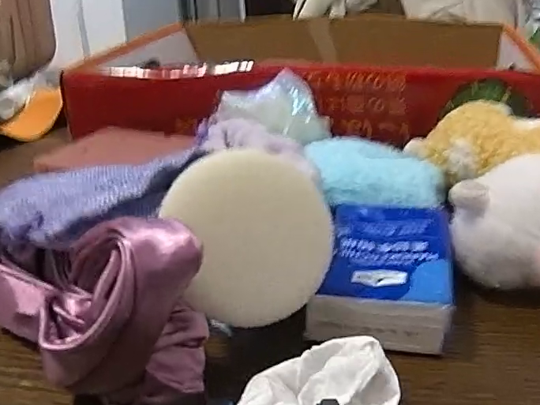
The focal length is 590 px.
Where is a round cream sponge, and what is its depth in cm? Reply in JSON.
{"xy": [249, 238], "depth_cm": 18.5}
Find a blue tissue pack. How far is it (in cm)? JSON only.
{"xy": [387, 270], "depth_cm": 21.3}
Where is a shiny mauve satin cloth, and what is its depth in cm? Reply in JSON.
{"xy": [106, 313], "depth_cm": 15.2}
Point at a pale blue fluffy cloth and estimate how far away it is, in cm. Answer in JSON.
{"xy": [375, 175], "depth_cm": 27.1}
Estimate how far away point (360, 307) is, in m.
0.20
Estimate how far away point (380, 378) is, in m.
0.16
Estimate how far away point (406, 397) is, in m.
0.19
